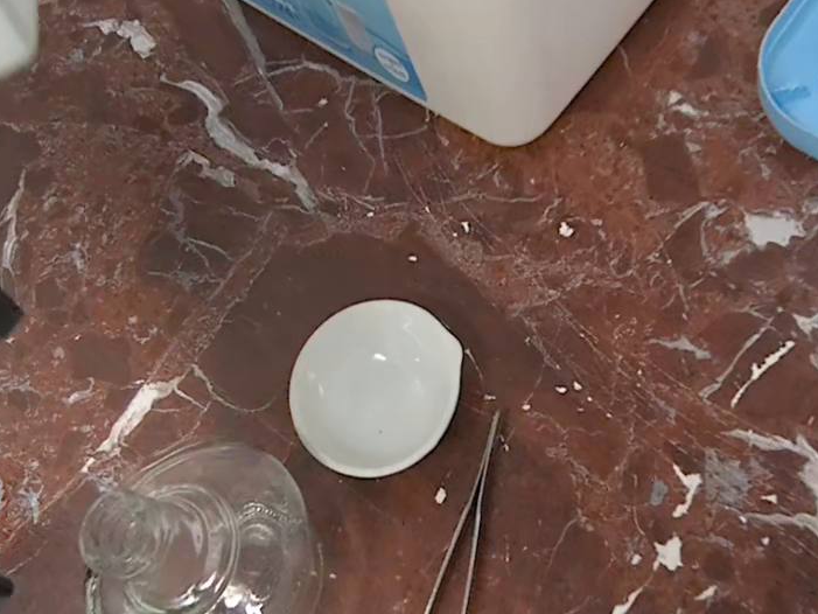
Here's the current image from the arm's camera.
[INFO] the little white dish located at 377,364 measured width: 7 centimeters
